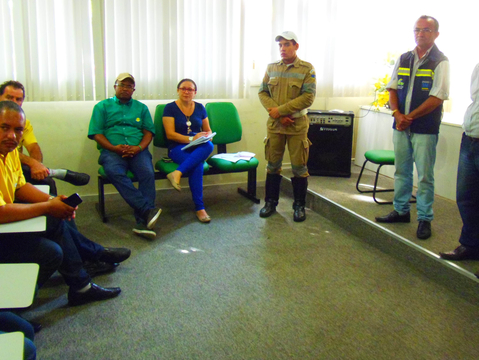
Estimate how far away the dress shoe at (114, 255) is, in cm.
337.6
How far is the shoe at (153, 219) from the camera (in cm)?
412.3
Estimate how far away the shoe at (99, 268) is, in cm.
335.5
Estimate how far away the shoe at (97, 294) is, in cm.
298.9
